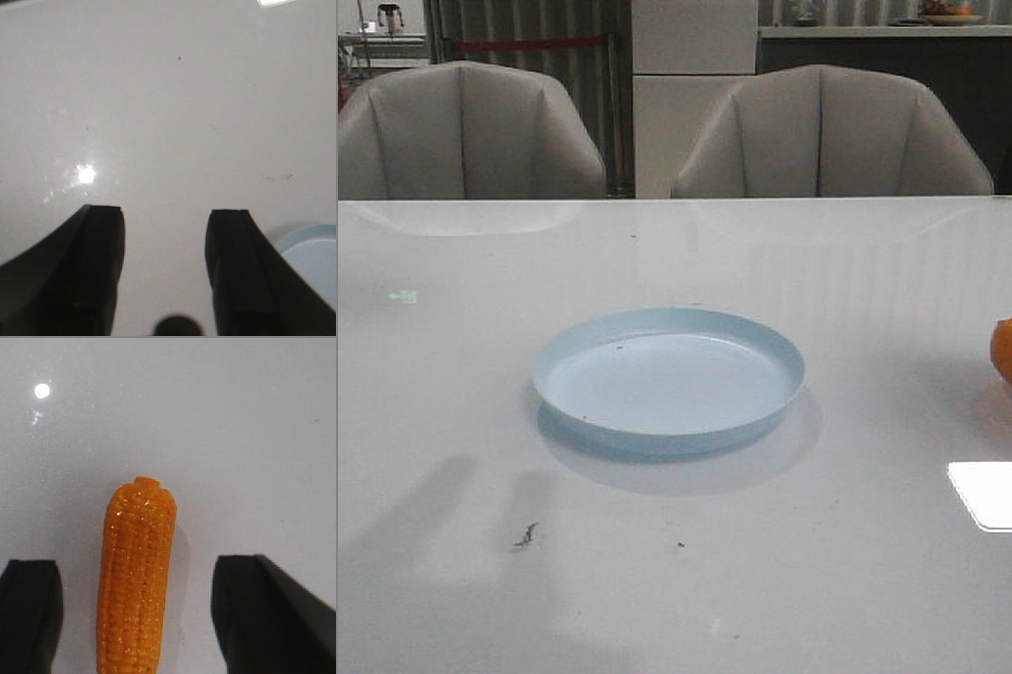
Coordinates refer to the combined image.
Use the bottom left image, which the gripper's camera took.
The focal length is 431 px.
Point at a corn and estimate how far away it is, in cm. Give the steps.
Location: (135, 579)
Opposite edges: (99, 582), (167, 589)
Size in pixels = √((167 − 99)² + (589 − 582)²) = 68 px
Physical size ≈ 4.1 cm
Depth = focal length × physical size / size in pixels = 431 × 4.1 / 68 = 26.0 cm
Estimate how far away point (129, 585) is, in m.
0.253
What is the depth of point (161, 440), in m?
0.322
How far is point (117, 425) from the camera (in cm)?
32.6
